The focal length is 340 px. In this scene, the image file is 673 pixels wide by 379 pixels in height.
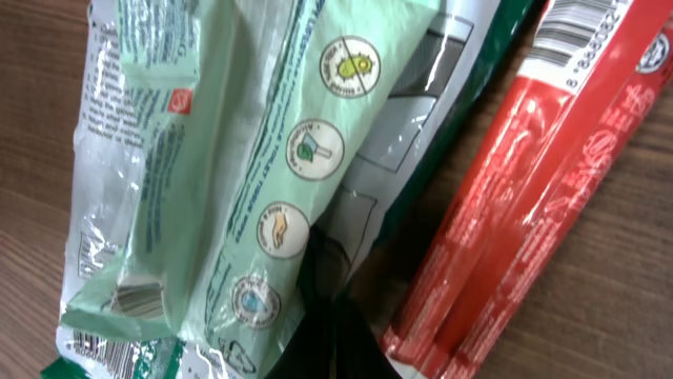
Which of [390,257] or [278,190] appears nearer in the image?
[278,190]

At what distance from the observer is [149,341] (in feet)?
0.47

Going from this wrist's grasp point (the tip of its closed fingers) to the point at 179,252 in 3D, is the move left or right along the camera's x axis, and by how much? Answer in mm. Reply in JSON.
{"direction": "left", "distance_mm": 38}

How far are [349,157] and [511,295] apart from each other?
0.06 meters

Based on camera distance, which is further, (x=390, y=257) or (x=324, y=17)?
(x=390, y=257)

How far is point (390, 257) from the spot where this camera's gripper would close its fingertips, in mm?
27

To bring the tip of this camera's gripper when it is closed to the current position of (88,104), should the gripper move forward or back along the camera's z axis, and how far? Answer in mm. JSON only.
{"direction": "forward", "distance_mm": 30}

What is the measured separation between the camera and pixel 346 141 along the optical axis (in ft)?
0.24

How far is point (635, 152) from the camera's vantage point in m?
0.08

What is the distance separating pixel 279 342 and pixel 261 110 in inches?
2.20

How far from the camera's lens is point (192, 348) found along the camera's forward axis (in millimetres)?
134

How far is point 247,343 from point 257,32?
0.07m

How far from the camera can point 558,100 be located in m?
0.07

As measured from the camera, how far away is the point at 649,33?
0.229ft

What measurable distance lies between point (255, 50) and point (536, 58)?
0.204 ft

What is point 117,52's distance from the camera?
116 millimetres

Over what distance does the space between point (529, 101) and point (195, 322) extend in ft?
0.32

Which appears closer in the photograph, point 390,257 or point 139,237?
point 139,237

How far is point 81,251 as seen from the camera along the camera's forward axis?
140 millimetres

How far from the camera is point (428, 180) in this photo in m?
0.10

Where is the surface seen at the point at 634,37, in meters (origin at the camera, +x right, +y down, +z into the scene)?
(0.062, -0.031, 0.070)

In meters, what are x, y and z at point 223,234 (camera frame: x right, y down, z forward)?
(-0.026, 0.011, 0.081)

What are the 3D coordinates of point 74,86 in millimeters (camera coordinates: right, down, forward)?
(-116, -45, 151)

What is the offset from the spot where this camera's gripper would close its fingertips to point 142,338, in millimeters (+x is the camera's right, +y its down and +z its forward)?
(-57, 10, 6)

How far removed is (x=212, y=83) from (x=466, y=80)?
5.8 cm
